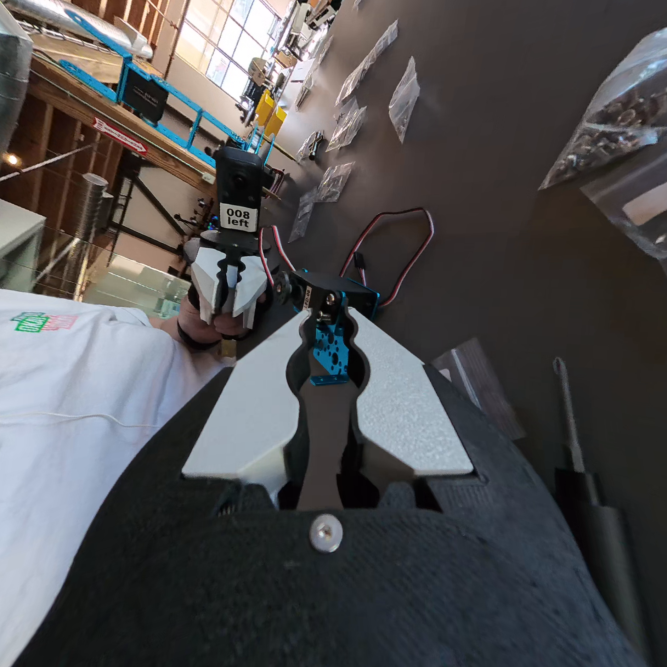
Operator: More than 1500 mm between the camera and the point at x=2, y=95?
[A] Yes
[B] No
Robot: [A] Yes
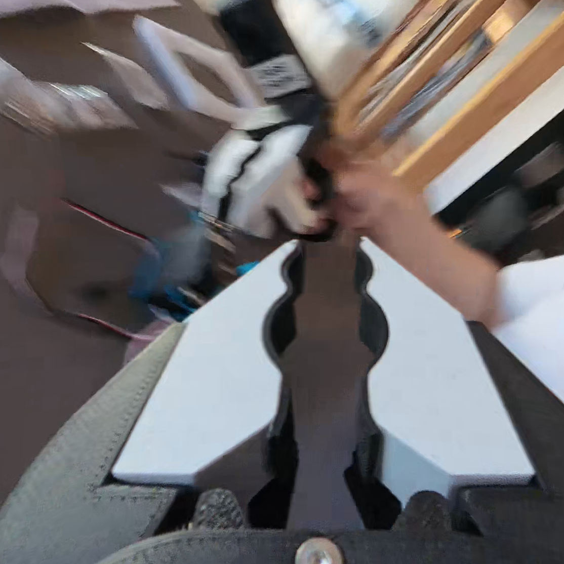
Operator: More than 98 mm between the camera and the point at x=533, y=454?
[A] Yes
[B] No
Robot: [B] No
